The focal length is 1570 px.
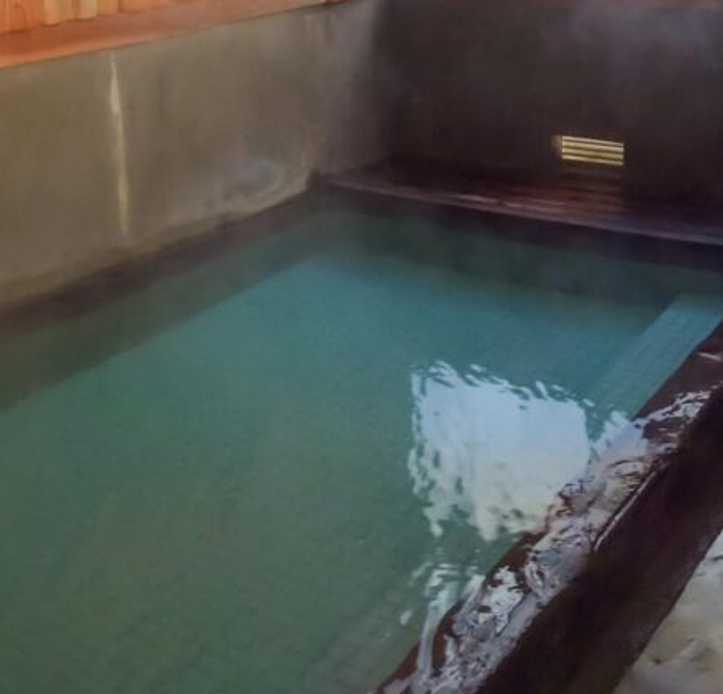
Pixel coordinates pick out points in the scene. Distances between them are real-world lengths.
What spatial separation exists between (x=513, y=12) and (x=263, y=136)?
55.0 inches

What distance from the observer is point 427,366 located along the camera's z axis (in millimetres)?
5011

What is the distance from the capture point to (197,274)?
18.8 feet

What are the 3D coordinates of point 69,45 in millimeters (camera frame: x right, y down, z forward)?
(-986, -1019, 5220)

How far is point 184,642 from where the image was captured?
338cm

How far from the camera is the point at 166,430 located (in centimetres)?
445

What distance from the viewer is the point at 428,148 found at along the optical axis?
7339 mm

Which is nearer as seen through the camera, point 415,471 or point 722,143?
point 415,471

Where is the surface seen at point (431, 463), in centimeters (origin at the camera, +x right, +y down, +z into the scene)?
(19, 32, 432)

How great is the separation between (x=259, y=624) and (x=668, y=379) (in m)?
1.52

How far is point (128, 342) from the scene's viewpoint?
5.09 meters

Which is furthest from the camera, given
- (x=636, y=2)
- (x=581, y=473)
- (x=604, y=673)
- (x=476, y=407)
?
(x=636, y=2)

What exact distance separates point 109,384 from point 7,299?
2.21ft

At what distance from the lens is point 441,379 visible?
193 inches

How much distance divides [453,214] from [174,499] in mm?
2505

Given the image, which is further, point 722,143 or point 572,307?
point 722,143

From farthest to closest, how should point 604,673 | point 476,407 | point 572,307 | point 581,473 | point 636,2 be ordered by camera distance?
point 636,2 > point 572,307 > point 476,407 > point 581,473 > point 604,673

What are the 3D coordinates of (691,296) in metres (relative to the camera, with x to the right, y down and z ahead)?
(1.15, -0.18, 5.57)

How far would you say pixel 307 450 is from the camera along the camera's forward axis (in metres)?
4.36

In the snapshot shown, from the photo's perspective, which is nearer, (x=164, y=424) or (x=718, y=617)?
(x=718, y=617)

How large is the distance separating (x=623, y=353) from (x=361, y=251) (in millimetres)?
1447

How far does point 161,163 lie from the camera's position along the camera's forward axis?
580 centimetres

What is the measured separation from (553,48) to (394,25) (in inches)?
30.5
